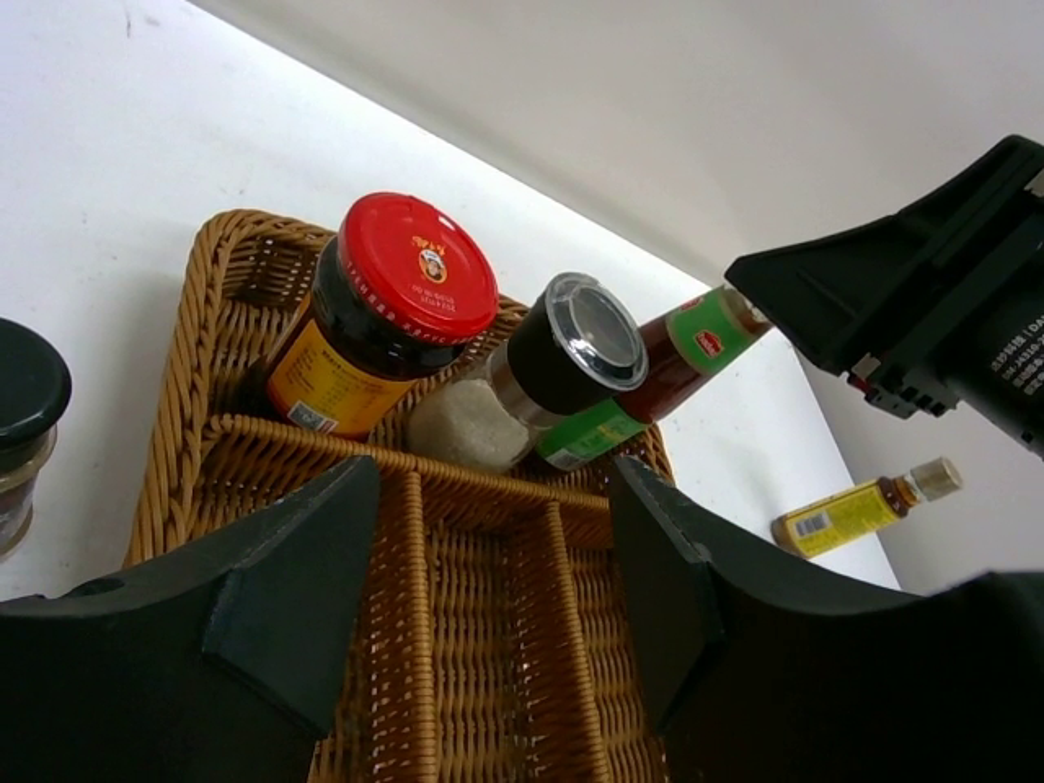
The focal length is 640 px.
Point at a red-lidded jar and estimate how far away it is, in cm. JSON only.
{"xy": [403, 286], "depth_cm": 22.1}
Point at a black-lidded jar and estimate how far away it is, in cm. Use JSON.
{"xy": [35, 374], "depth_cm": 17.0}
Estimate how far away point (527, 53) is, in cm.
54.8
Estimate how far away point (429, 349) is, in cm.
23.4
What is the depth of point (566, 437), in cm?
36.6
